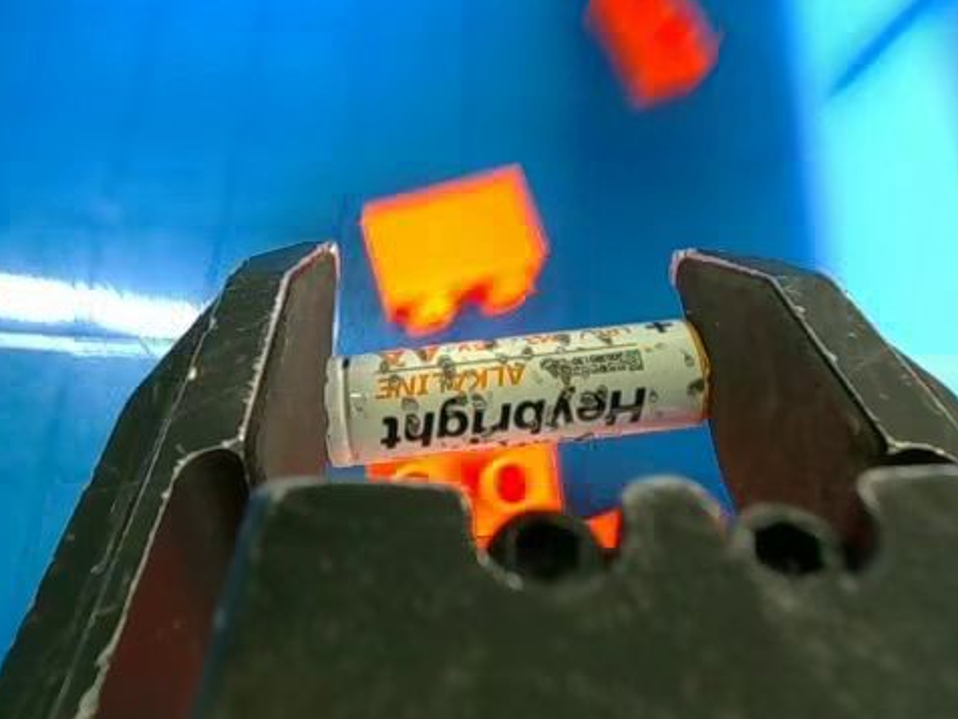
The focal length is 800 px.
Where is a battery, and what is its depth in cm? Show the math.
Position in the image: (614, 379)
Edge pixels: (329, 412), (707, 369)
Size in the image = sqrt((707 - 329)**2 + (412 - 369)**2) = 380 px
Physical size ~ 4.5 cm
Distance from the camera = focal length * physical size / size in the image = 800 * 4.5 / 380 = 9.5 cm
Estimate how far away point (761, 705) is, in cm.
4.4
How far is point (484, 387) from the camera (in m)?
0.092
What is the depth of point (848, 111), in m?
0.189
